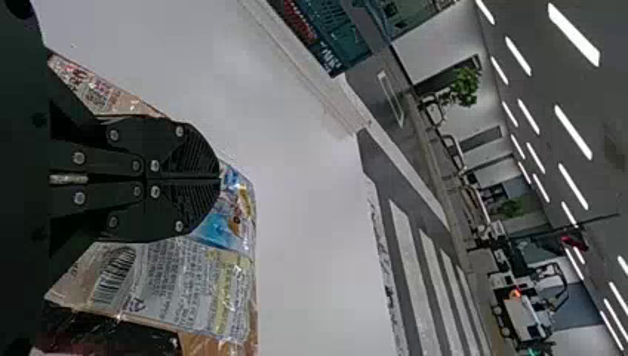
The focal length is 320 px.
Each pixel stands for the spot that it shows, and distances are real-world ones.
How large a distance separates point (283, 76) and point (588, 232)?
10.07 meters

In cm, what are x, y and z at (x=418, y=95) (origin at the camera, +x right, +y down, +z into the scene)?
(272.4, -222.0, 881.0)

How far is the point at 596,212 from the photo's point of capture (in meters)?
6.68

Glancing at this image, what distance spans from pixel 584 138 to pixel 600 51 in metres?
2.09

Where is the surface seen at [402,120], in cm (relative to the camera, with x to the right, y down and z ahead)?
(165.1, -110.8, 639.7)

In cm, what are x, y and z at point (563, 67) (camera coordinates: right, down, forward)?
(395.6, -176.6, 515.9)

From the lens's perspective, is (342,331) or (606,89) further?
(606,89)

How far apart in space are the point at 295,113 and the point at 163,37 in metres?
0.23

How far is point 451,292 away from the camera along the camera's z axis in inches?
169.79

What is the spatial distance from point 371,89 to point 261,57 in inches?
187.15

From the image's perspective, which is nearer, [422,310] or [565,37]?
[422,310]

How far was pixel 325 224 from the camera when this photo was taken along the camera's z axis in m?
0.45

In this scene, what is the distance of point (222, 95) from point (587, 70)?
5.79 meters

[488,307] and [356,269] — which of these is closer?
[356,269]

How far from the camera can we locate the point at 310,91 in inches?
24.01

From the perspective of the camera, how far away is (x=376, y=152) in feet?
12.72

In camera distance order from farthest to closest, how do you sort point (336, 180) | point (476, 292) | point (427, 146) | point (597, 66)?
point (427, 146)
point (476, 292)
point (597, 66)
point (336, 180)

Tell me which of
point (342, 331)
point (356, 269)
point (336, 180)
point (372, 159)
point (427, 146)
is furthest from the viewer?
point (427, 146)

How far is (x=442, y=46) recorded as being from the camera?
8.12 meters

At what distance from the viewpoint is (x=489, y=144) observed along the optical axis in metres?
9.10

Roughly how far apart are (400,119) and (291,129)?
622.5 cm

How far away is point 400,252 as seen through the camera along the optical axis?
10.421 feet

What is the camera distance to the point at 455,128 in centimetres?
918.8
